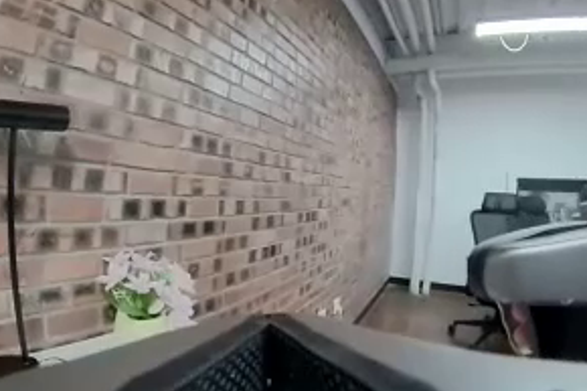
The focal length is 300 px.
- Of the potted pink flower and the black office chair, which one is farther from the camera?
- The black office chair.
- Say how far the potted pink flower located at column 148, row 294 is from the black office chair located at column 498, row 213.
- 2545 mm.
